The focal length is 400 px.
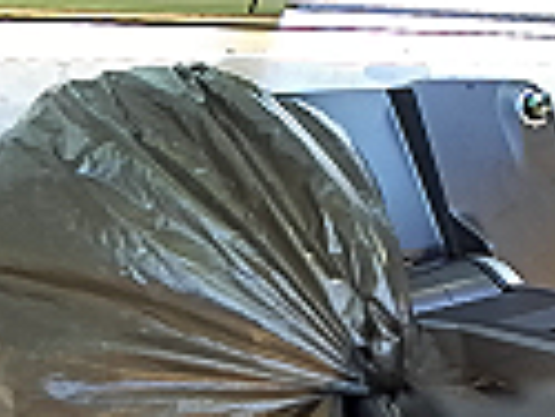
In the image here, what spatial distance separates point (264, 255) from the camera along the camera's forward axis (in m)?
0.139

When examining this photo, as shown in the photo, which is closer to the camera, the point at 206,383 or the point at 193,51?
the point at 206,383

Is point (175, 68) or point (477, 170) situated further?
point (477, 170)

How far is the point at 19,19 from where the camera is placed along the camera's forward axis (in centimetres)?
73.1

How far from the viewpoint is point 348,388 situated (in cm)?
13.1

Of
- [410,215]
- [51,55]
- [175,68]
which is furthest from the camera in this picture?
[51,55]

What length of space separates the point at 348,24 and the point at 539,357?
0.822m

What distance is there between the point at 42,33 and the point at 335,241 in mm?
784

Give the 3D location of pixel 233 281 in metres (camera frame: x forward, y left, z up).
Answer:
(0.134, 0.015, -0.024)

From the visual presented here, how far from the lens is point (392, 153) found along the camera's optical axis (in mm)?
569

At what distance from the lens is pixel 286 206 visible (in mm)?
152

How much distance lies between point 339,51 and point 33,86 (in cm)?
58.4

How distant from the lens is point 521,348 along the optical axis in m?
0.220

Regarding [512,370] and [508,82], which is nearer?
[512,370]

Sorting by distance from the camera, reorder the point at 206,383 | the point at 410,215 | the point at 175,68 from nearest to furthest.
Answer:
1. the point at 206,383
2. the point at 175,68
3. the point at 410,215

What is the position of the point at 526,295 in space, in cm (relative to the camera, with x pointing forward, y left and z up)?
(35.3, -22.5, -7.8)

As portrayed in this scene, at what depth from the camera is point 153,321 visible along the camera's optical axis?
0.135 metres

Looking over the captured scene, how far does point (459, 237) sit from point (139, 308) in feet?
1.532

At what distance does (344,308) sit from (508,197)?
50.7 centimetres

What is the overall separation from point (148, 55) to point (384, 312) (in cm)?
74.9

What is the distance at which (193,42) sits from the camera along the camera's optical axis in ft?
2.589

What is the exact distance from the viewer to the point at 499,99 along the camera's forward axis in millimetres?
579

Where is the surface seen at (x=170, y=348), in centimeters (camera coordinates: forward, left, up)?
(13.2, 3.4, -4.5)
